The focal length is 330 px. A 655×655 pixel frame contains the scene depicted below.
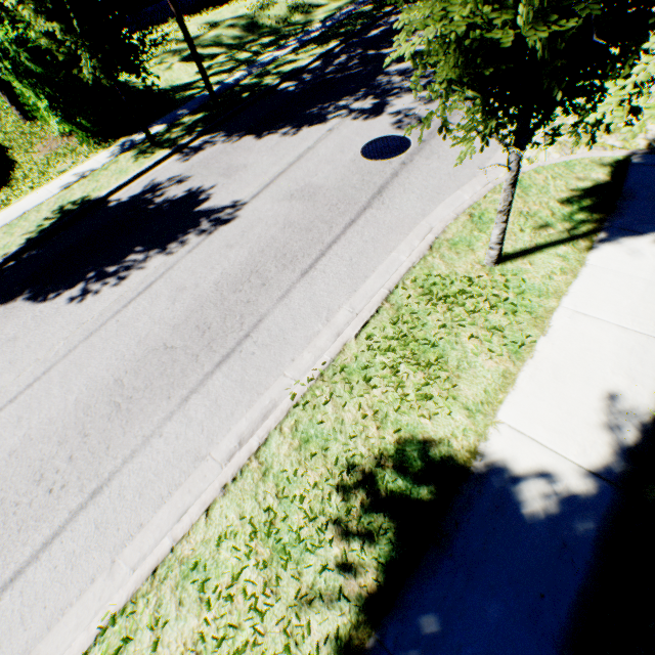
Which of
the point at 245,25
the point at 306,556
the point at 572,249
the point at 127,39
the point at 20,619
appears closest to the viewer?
the point at 306,556

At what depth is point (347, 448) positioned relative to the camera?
142 inches

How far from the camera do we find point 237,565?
318 centimetres

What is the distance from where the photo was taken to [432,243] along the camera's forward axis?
5191 millimetres

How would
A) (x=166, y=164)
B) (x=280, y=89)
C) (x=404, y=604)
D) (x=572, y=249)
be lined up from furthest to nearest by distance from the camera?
(x=280, y=89), (x=166, y=164), (x=572, y=249), (x=404, y=604)

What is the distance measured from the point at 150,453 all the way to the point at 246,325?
2149 millimetres

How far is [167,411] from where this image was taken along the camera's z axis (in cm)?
454

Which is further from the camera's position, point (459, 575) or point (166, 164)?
point (166, 164)

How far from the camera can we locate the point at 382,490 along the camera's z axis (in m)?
3.29

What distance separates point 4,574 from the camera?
147 inches

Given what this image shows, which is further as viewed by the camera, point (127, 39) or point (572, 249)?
point (127, 39)

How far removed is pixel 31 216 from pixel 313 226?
8.87m

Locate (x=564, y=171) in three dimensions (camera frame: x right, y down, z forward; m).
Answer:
(3.98, -2.62, 5.50)

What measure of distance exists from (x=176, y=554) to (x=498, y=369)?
3.98 m

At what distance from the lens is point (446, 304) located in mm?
4438

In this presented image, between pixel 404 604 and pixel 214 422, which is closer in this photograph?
pixel 404 604

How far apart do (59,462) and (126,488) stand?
125cm

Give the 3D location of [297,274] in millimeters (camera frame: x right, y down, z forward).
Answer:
(-517, -903, 5613)

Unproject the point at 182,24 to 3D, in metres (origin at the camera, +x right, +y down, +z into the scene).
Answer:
(-4.27, -8.95, 9.66)

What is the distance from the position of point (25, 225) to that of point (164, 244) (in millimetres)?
5338

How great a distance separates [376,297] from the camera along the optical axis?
15.7ft

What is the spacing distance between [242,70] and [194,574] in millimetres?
16921

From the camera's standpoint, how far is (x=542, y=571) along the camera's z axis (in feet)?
8.81
